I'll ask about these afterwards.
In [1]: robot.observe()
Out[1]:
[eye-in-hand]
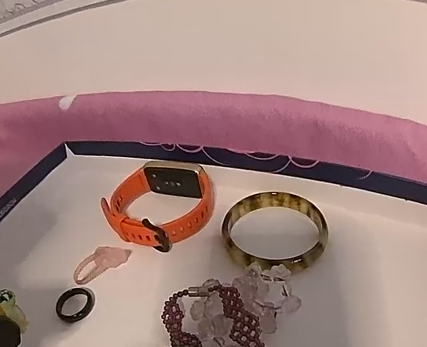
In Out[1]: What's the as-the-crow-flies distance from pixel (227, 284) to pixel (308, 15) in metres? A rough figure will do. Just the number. 0.20
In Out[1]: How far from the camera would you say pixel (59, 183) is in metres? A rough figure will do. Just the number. 0.28
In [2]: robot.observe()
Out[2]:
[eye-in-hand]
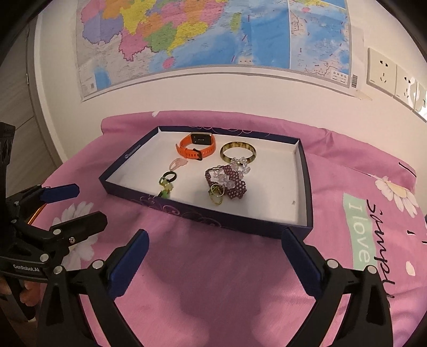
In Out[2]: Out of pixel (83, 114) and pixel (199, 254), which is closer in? pixel (199, 254)
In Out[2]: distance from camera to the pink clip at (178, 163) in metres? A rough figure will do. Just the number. 0.27
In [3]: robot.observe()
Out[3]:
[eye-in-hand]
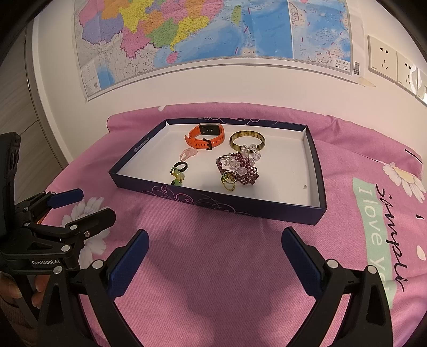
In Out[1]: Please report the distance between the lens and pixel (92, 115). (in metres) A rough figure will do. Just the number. 0.36
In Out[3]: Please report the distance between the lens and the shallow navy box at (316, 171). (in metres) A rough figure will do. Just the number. 0.18
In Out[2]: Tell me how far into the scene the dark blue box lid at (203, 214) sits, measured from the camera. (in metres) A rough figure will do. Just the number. 0.17
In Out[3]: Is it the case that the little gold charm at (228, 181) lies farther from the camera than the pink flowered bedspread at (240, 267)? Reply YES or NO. YES
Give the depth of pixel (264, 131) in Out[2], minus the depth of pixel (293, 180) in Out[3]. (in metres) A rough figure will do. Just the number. 0.12
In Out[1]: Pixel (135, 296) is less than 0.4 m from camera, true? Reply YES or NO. YES
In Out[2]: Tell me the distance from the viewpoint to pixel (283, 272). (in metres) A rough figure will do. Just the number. 0.13
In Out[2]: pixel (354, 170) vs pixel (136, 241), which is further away pixel (354, 170)
